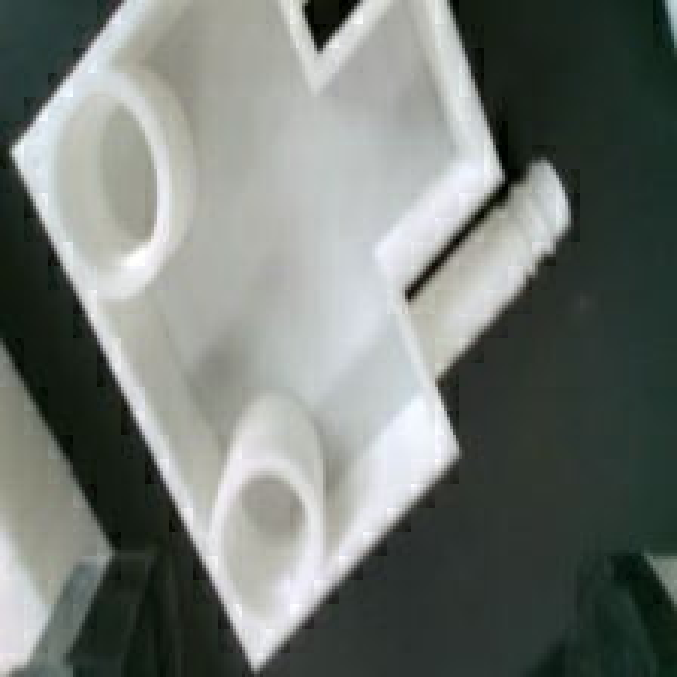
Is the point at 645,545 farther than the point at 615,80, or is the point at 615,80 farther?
the point at 645,545

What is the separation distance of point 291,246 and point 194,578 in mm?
77

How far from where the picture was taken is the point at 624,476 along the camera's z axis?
170mm

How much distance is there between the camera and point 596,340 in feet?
0.530

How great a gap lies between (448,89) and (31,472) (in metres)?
0.141

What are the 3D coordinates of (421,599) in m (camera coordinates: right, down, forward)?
(0.029, 0.055, 0.175)

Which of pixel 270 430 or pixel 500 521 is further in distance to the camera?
pixel 500 521

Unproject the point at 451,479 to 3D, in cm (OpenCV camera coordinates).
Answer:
(3.8, 2.9, 16.8)

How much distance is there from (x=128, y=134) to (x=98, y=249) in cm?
2.5

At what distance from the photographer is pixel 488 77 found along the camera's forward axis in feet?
0.479

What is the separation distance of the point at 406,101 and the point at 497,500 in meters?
0.085

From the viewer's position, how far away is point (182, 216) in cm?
13.6

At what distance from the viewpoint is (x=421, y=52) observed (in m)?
0.143

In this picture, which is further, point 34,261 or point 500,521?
point 500,521

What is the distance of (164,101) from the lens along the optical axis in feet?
0.431

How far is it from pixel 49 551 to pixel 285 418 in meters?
0.075

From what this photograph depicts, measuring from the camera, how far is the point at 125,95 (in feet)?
0.386

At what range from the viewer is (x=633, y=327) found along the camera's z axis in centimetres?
16.1

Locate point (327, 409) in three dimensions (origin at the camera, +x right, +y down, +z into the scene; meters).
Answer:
(-0.005, 0.014, 0.160)

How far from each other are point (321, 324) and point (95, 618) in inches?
3.72

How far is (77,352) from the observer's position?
0.155 metres
